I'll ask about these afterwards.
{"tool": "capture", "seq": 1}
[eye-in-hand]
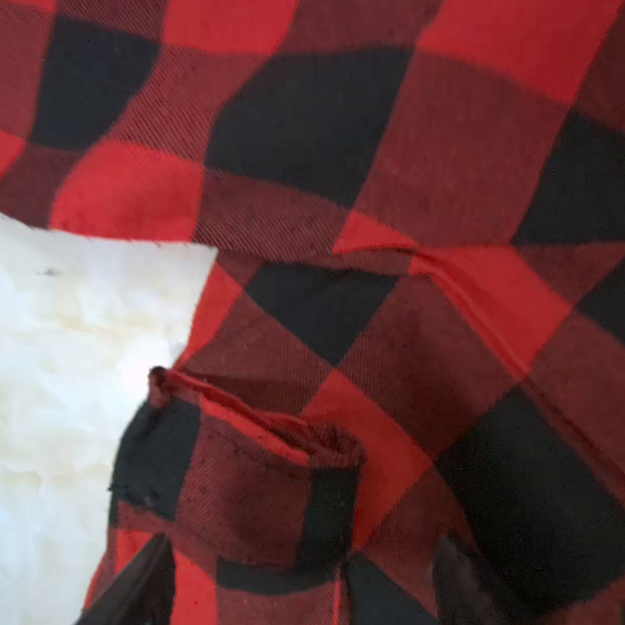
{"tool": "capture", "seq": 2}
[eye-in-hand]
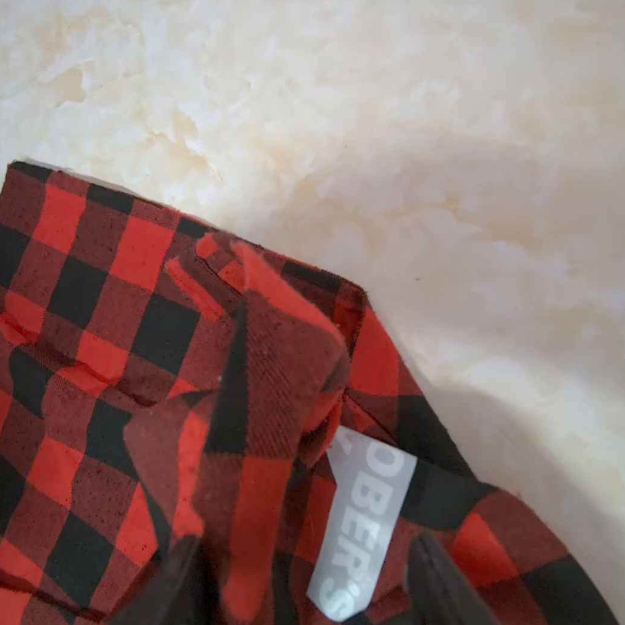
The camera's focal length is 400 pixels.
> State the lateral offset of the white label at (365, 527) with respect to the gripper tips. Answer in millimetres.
The side offset from the fingertips to the white label at (365, 527) works out to 31 mm to the right.
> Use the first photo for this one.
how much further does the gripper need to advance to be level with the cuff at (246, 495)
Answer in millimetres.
In the gripper's forward direction, the gap from the tips to the cuff at (246, 495) measures 23 mm.
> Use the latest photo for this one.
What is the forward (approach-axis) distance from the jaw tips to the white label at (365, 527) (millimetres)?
The forward distance from the fingertips along the gripper's axis to the white label at (365, 527) is 62 mm.
